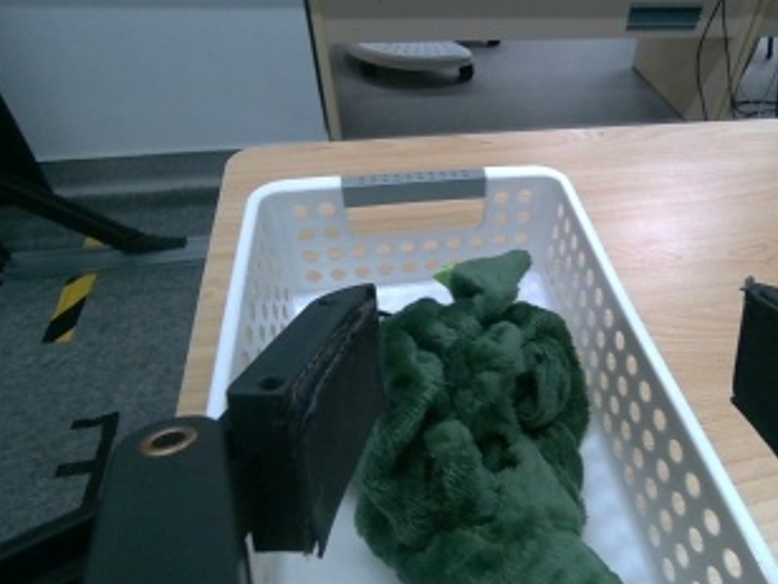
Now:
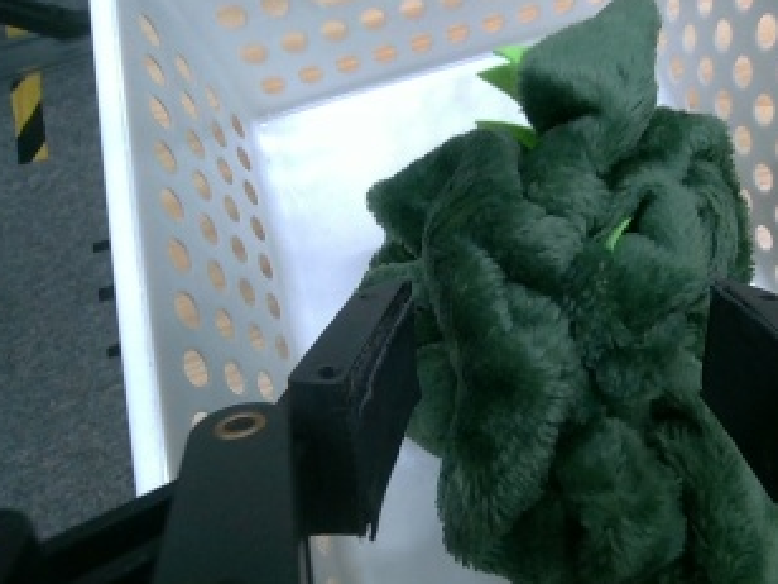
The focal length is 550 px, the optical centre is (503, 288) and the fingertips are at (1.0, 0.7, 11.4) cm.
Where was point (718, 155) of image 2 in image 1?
[561, 337]
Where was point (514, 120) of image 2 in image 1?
[447, 300]
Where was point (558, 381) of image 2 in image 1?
[431, 383]
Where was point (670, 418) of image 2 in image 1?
[495, 439]
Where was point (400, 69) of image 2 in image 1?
[392, 280]
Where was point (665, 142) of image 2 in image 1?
[522, 317]
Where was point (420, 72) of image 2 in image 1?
[404, 283]
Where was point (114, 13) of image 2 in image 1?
[254, 217]
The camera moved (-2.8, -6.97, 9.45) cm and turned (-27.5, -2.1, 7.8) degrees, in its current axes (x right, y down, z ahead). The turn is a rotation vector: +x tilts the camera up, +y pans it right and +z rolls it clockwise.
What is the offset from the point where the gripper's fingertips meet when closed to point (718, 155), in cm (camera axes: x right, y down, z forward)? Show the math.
Same point in image 1: (561, 337)
Lens distortion: small
With the camera's turn undone = (561, 337) rotated by (27.5, 2.1, -7.8) degrees = (575, 51)
Shift in x = 575 - 718 = -143 px
Pixels from centre = 575 - 503 = 72 px
Depth = (focal length * move right - pixels from centre * move ahead) / shift = (550 * (-2.8) - 72 * 9.45) / (-143) = (-1540 - 680.4) / (-143) = -2220.4 / (-143) = 15.5 cm
Right of the camera = (x - centre x) * depth / focal length = (718 - 503) * 15.5 / 550 = 6.1 cm
Down from the camera = (y - centre y) * depth / focal length = (155 - 288) * 15.5 / 550 = -3.7 cm
From the fingertips = (right, down, depth) - fingertips = (6.1, -3.7, 15.5) - (1.0, 0.7, 11.4) = (5.1, -4.4, 4.1) cm
Between the fingers? no
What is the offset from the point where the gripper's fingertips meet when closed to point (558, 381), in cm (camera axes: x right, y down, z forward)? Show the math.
Same point in image 1: (431, 383)
Lens distortion: small
With the camera's turn undone = (431, 383) rotated by (27.5, 2.1, -7.8) degrees = (445, 121)
Shift in y = 121 - 381 = -260 px
Pixels from centre = 121 - 288 = -167 px
Depth = (focal length * move down - pixels from centre * move ahead) / shift = (550 * (-6.97) - (-167) * 9.45) / (-260) = (-3833.5 - (-1578.15)) / (-260) = -2255.35 / (-260) = 8.7 cm
Right of the camera = (x - centre x) * depth / focal length = (558 - 503) * 8.7 / 550 = 0.9 cm
Down from the camera = (y - centre y) * depth / focal length = (381 - 288) * 8.7 / 550 = 1.5 cm
From the fingertips = (right, down, depth) - fingertips = (0.9, 1.5, 8.7) - (1.0, 0.7, 11.4) = (-0.1, 0.8, -2.7) cm
Between the fingers? maybe
